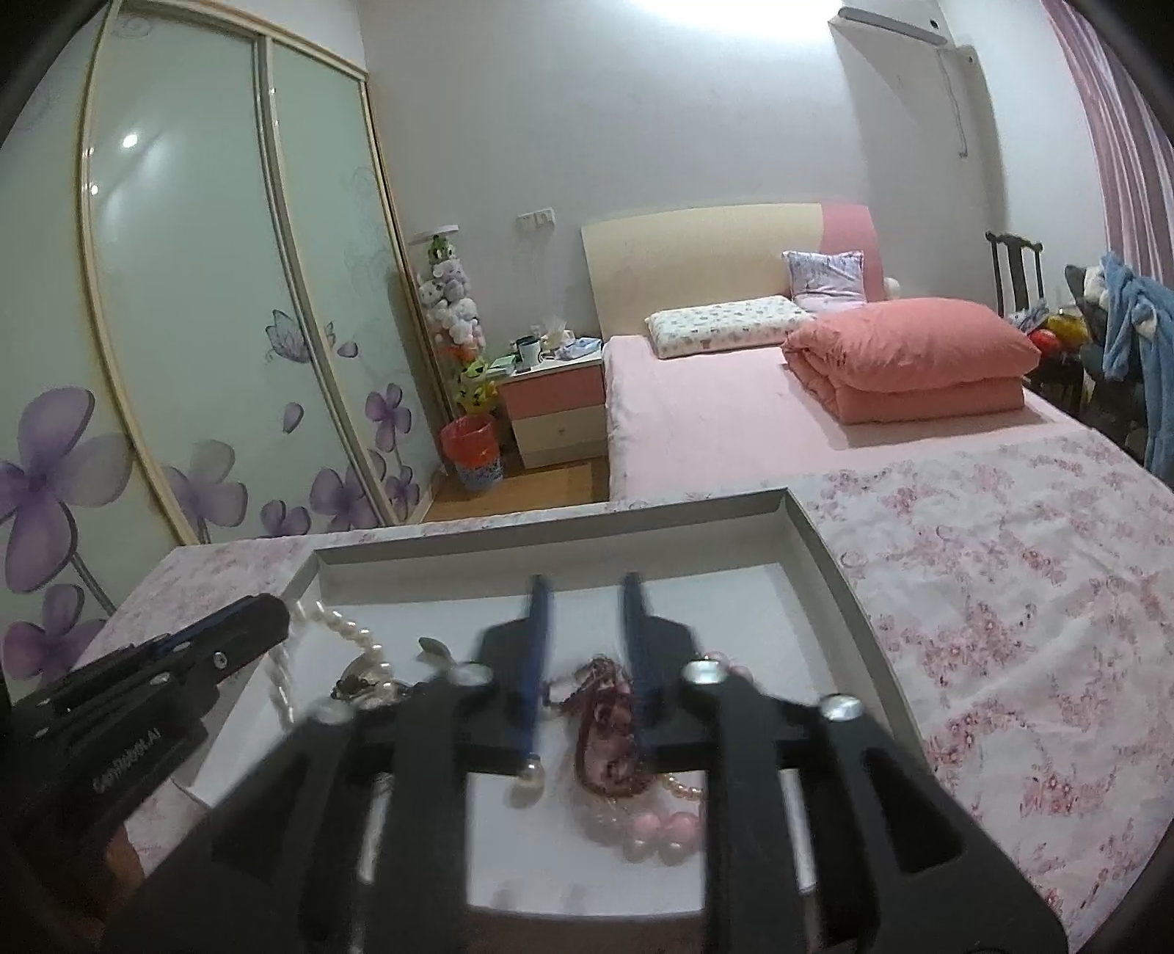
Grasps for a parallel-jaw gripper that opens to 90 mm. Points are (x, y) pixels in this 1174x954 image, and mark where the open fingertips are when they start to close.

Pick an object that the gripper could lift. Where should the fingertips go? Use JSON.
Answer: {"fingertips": [[354, 672], [371, 636]]}

